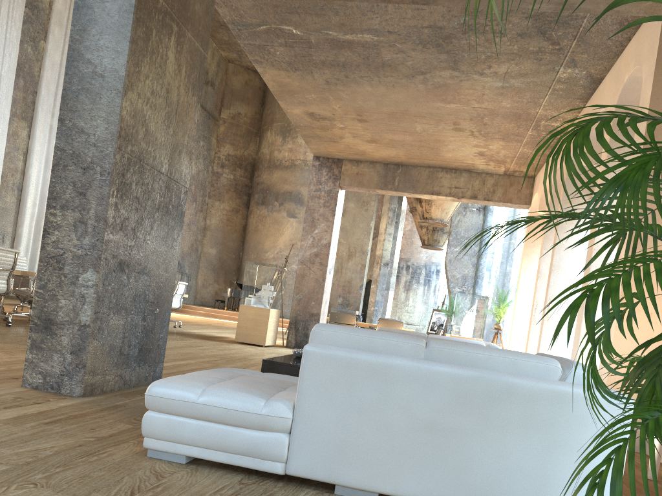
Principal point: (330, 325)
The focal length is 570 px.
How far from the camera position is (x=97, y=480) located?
2.18 meters

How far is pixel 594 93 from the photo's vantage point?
22.3ft

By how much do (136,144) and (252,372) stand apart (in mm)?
1837

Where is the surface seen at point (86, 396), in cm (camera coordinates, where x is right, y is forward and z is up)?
(-161, 373, -47)

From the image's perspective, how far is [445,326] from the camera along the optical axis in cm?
1829

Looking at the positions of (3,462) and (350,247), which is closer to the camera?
(3,462)

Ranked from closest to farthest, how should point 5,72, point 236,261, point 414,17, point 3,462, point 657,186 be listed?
point 657,186, point 3,462, point 414,17, point 5,72, point 236,261

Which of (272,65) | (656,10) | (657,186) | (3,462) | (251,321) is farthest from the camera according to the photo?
(251,321)

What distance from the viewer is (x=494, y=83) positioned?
6.93m

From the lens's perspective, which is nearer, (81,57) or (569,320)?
(569,320)

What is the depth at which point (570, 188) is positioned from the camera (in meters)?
7.77

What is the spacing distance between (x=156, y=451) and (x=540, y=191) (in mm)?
8826

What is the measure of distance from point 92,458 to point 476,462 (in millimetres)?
1630

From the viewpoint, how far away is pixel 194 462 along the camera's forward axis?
2.61 m

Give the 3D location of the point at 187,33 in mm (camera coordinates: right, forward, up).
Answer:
(-1099, 4343, 2230)

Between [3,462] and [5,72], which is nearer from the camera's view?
[3,462]

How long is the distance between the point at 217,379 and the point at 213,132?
2490 cm

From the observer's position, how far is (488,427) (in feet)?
7.60

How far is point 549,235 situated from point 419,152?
281 centimetres

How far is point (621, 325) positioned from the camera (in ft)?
5.13

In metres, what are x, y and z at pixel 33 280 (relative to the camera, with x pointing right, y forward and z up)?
(-4.16, 7.96, 0.62)

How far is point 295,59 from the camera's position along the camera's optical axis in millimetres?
7054

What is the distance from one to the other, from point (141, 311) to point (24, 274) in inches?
184
